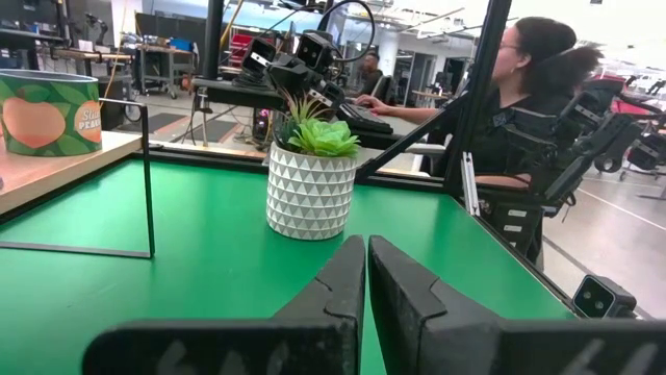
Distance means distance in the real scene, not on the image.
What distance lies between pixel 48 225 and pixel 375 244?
51.8cm

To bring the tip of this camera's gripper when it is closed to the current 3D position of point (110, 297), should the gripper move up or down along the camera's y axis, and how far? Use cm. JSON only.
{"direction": "down", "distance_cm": 8.8}

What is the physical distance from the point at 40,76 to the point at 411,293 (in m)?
0.332

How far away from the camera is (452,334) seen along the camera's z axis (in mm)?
48

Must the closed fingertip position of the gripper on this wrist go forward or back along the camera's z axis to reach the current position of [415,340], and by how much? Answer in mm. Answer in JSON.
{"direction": "back", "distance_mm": 49}

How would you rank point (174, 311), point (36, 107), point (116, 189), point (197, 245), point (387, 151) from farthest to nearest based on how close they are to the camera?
point (387, 151) → point (116, 189) → point (197, 245) → point (174, 311) → point (36, 107)

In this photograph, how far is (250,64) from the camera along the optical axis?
0.576 m

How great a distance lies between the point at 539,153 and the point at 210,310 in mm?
808

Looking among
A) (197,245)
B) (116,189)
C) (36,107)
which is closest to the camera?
(36,107)

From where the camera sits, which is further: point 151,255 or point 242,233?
point 242,233

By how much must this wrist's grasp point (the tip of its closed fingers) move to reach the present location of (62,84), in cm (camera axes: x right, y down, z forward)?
(-21.2, -9.7, 13.8)

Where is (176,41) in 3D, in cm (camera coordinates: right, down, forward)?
(-217.2, -203.4, 455.1)

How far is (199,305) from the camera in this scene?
341 mm

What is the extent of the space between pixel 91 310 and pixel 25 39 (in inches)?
183.49

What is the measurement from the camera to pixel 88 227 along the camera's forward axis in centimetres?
44.6

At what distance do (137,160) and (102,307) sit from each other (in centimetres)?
47.2

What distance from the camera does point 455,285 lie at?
441mm

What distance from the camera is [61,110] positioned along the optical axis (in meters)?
0.251

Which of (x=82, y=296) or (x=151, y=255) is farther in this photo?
(x=151, y=255)

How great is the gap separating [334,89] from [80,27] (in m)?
4.823

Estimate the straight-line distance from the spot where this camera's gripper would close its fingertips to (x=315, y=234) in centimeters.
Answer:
39.1

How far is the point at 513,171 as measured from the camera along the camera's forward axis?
0.869 meters

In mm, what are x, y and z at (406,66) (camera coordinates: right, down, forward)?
(954, -1694, 4574)

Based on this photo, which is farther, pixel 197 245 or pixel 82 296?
pixel 197 245

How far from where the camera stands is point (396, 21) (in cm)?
439.0

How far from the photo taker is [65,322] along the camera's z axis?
0.980ft

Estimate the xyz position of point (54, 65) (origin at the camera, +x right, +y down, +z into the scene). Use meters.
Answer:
(-3.191, -1.424, 3.784)
